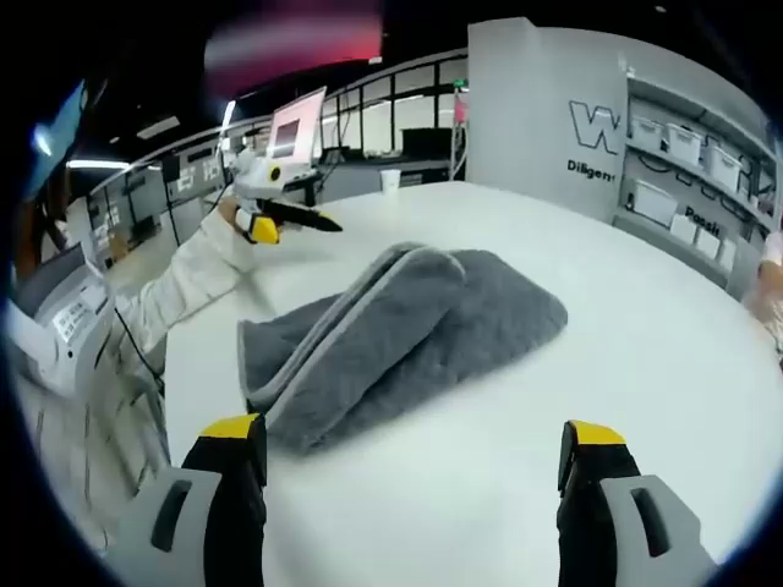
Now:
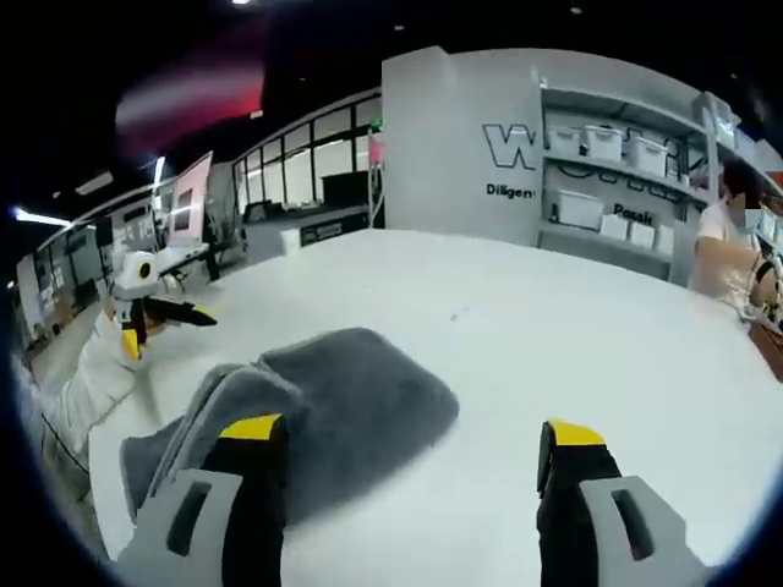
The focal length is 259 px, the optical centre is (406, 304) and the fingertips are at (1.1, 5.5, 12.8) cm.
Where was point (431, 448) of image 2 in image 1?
[549, 345]
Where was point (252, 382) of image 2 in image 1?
[434, 258]
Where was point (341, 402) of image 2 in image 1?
[486, 294]
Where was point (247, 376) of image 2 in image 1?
[431, 252]
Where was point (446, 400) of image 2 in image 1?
[560, 311]
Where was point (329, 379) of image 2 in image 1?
[478, 279]
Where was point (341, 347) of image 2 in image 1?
[478, 260]
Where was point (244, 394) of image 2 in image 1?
[427, 267]
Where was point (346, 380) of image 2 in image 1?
[486, 281]
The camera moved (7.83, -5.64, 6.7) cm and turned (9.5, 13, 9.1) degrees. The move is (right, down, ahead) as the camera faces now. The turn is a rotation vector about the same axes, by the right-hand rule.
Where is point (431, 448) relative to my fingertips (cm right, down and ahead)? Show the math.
Match in image 1: (549, 345)
Lens distortion: too large to triangulate
Depth ≈ 19.8 cm
Right of the camera ≈ 2.1 cm
Down from the camera ≈ 12.4 cm
Offset = (right, down, depth) - fingertips = (2.1, 12.4, 19.8) - (1.1, 5.5, 12.8) = (1.0, 6.9, 7.0) cm
If I closed now, would that point be between the fingertips? no
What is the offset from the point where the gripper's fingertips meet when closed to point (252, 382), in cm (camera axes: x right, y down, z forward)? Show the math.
Match in image 1: (434, 258)
Lens distortion: too large to triangulate
Depth ≈ 15.4 cm
Right of the camera ≈ -10.9 cm
Down from the camera ≈ 5.5 cm
Offset = (right, down, depth) - fingertips = (-10.9, 5.5, 15.4) - (1.1, 5.5, 12.8) = (-12.0, 0.0, 2.6) cm
If I closed now, would that point be between the fingertips? no
